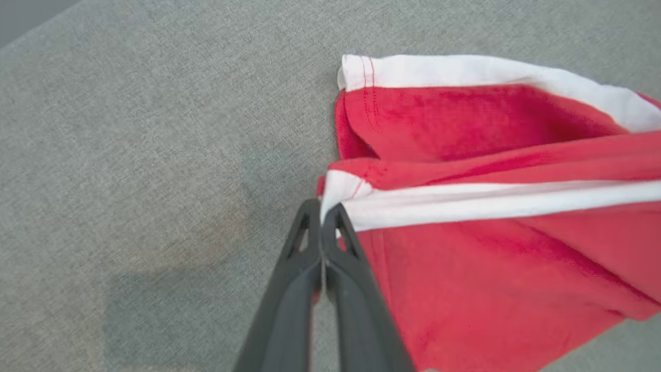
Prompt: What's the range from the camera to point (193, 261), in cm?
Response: 17.2 cm.

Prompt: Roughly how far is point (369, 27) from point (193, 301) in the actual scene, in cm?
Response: 19.6 cm.

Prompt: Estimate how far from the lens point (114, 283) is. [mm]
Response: 164 mm.

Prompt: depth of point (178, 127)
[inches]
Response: 7.1 in.

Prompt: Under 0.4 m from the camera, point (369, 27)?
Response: Yes.

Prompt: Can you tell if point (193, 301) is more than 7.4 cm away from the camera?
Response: Yes.

